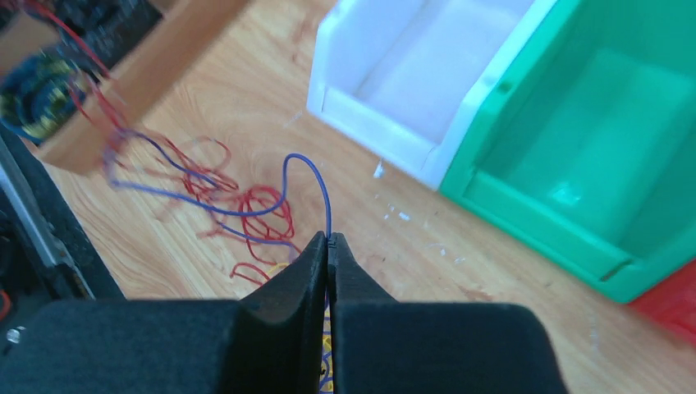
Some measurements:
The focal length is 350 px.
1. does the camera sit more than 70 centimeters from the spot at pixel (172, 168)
No
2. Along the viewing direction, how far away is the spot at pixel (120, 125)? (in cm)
34.2
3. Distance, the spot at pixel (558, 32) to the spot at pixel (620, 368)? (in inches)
7.9
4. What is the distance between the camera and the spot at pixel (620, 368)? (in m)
0.209
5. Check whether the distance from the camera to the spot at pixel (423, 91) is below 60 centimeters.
Yes
